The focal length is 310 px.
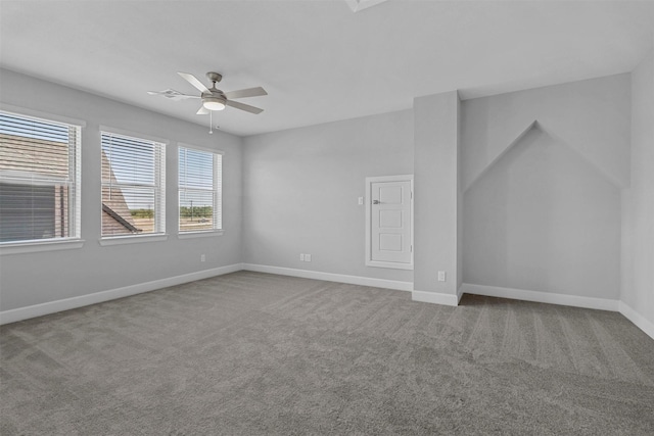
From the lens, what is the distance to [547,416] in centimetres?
188

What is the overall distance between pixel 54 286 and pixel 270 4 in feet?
13.4

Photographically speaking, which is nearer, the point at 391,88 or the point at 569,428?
the point at 569,428

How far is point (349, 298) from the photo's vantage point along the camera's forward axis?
438cm

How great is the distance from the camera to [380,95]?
13.7 feet

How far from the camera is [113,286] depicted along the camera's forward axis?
4352 mm

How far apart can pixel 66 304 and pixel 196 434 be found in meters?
3.31

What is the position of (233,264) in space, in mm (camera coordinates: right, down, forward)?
(-1909, 960, 6270)

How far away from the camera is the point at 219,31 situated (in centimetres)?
266

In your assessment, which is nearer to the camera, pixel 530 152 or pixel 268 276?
pixel 530 152

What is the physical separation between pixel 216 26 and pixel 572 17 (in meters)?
2.92

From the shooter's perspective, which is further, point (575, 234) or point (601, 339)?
point (575, 234)

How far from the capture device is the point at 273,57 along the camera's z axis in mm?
3127

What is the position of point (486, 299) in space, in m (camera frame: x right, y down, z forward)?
(2.21, 1.13, 4.25)

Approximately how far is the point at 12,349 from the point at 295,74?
3.82 metres

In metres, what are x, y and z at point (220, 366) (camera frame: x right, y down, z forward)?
(-0.86, 1.20, 2.48)

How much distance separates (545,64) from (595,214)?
2.01 m

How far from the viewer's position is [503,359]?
258 cm

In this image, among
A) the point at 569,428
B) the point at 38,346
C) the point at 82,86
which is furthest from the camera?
the point at 82,86

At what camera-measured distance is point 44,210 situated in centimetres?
375

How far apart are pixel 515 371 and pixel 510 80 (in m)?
3.18

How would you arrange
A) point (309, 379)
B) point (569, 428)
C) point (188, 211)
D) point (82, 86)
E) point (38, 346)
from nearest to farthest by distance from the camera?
point (569, 428)
point (309, 379)
point (38, 346)
point (82, 86)
point (188, 211)

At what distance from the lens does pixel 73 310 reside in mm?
3818
